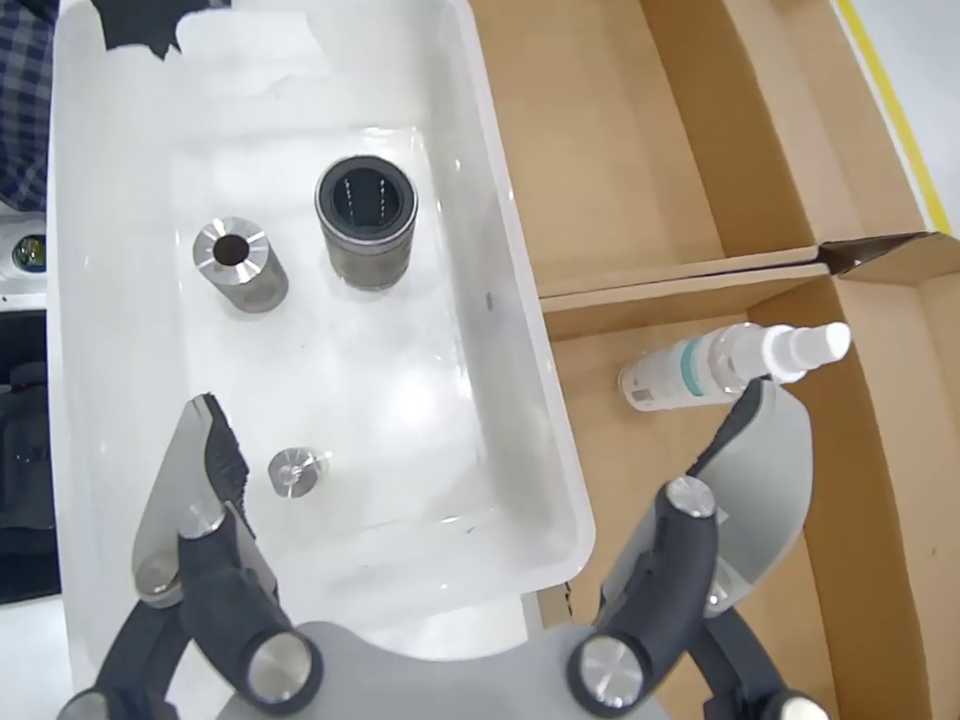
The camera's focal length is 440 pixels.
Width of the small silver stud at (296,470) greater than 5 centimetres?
no
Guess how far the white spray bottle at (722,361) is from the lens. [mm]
208
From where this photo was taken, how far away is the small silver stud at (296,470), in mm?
217
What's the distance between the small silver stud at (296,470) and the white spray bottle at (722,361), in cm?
21.5
